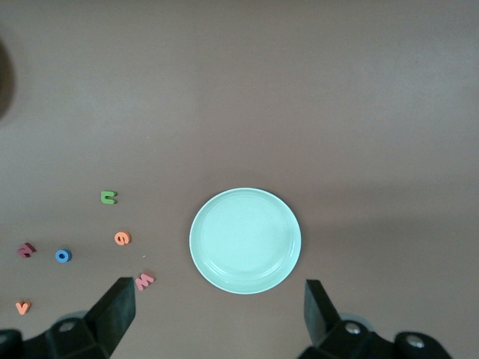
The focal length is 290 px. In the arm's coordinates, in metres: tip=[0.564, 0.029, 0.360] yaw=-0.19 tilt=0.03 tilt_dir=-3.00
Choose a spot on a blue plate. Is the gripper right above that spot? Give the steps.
Blue plate: pixel (245, 235)
Going straight down, the gripper lands at: (238, 190)
Offset right in the picture: about 0.011 m
Offset up in the picture: about -0.087 m
Picture right, in the arm's axes = (cos(yaw), sin(yaw)) = (cos(-0.19), sin(-0.19)) = (0.982, -0.189)
Picture up, in the arm's axes = (-sin(yaw), cos(yaw)) = (0.189, 0.982)
Move = offset right * picture right + offset up * picture up = 0.011 * (0.982, -0.189) + (-0.087) * (0.189, 0.982) = (-0.006, -0.088) m
New position = tip + move = (0.564, 0.029) + (-0.006, -0.088) = (0.558, -0.059) m
Distance to move = sqrt((-0.006)^2 + (-0.088)^2) = 0.088 m
Lined up (within 0.02 m)? 0.088 >= 0.02, so no
